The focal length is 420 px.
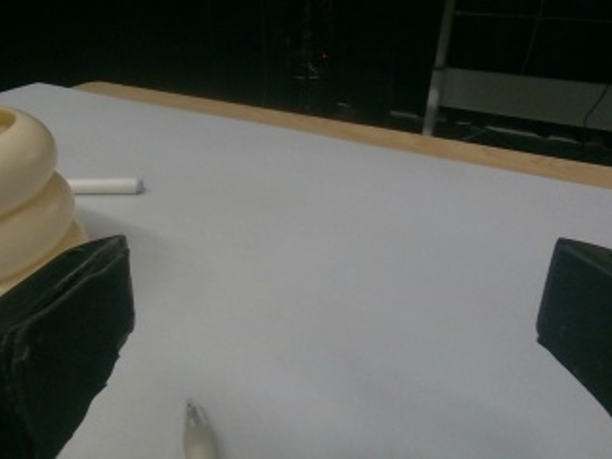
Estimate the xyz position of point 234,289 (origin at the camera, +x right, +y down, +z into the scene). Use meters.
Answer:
(-0.043, 0.036, 0.247)

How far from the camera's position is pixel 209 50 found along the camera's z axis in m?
1.453

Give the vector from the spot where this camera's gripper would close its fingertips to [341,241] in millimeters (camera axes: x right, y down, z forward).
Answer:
(19, 2, 174)

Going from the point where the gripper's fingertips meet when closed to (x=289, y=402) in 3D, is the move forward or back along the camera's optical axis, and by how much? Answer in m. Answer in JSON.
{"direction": "forward", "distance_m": 0.074}

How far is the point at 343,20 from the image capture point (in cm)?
183.0

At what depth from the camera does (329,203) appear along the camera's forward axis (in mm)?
328

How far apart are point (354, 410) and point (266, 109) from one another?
460mm

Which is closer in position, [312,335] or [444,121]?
[312,335]

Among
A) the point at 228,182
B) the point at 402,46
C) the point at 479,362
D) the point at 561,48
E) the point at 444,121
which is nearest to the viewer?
the point at 479,362

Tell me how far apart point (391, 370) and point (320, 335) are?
0.039 metres

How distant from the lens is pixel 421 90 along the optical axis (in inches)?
68.30

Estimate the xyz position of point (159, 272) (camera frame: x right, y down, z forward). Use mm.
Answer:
(-92, 27, 259)

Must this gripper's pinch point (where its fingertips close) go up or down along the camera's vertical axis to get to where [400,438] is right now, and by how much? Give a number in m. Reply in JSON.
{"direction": "down", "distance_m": 0.081}

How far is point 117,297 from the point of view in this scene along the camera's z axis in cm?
7.9

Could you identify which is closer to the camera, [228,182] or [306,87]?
[228,182]

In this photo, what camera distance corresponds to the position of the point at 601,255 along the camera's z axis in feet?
0.250

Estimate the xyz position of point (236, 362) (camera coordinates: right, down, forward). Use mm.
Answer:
(-35, 66, 204)

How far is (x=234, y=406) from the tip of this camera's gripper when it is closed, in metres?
0.109

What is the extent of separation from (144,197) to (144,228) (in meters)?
0.046

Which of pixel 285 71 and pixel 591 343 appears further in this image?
pixel 285 71

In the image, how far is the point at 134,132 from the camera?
450 millimetres

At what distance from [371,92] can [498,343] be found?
1763 mm

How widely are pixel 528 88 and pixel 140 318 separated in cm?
165.4

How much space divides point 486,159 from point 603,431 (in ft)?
1.012

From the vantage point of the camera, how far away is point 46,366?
0.199 ft

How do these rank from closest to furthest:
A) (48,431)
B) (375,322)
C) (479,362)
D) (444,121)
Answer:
(48,431)
(479,362)
(375,322)
(444,121)

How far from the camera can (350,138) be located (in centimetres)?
48.5
